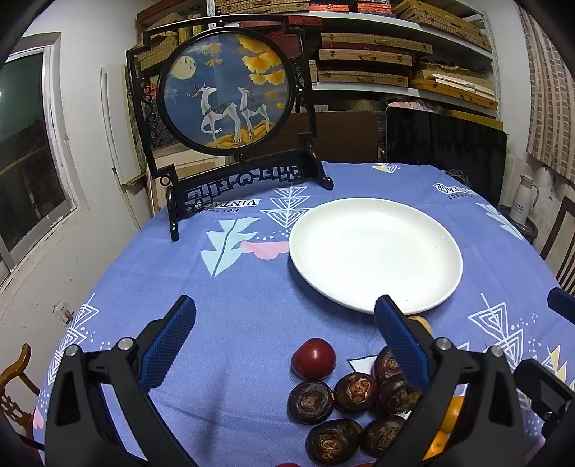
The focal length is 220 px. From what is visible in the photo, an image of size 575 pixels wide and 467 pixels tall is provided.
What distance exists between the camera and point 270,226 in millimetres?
405

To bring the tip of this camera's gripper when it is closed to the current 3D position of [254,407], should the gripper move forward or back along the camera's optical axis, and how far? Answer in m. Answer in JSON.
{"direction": "forward", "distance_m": 0.026}

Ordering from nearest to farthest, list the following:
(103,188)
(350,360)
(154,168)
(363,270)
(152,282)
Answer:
1. (350,360)
2. (363,270)
3. (152,282)
4. (154,168)
5. (103,188)

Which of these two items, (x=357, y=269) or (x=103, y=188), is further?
(x=103, y=188)

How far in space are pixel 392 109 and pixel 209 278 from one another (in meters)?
1.167

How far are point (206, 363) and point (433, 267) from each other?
31.8cm

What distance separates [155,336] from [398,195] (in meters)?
0.523

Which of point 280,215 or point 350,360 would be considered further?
point 280,215

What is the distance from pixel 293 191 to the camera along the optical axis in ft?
1.763

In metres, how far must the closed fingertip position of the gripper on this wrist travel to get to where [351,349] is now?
0.127

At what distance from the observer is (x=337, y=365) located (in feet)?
0.613

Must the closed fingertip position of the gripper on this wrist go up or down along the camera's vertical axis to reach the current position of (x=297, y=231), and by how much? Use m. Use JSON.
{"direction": "up", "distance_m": 0.042}

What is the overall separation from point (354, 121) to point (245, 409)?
50.00 inches

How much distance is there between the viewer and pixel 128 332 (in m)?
0.221

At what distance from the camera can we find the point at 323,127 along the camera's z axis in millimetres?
1098

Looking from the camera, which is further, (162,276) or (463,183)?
(463,183)

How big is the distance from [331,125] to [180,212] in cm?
96.8

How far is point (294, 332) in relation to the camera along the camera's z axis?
224mm

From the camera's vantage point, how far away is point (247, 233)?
0.396 meters

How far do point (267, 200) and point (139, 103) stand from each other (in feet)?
1.192

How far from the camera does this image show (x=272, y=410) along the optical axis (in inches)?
6.04

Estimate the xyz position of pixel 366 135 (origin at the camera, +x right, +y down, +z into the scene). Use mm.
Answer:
(457, -560, 1084)

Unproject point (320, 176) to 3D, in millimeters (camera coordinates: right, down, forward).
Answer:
(89, -149, 534)

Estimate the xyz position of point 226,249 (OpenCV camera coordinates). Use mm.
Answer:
(-97, 22, 361)

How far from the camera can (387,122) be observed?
965 mm

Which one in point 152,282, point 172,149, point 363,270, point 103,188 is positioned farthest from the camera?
point 172,149

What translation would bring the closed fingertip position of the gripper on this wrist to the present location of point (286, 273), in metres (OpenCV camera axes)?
(0.003, 0.017, 0.173)
